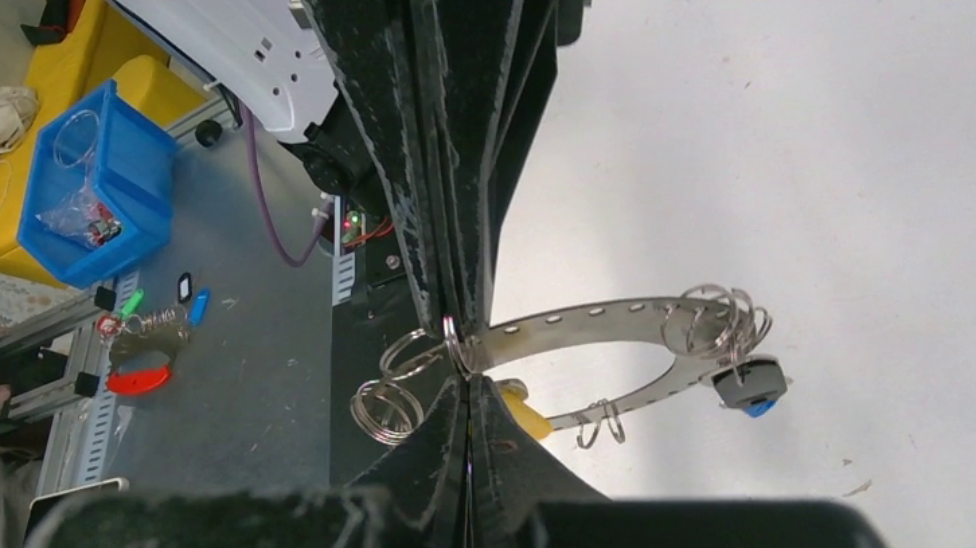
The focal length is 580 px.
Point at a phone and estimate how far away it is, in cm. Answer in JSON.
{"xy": [45, 503], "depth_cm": 67.8}
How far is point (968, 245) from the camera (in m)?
0.361
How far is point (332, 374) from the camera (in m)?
0.561
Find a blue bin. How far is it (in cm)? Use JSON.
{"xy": [132, 159], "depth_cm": 77.5}
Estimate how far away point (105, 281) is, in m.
0.809
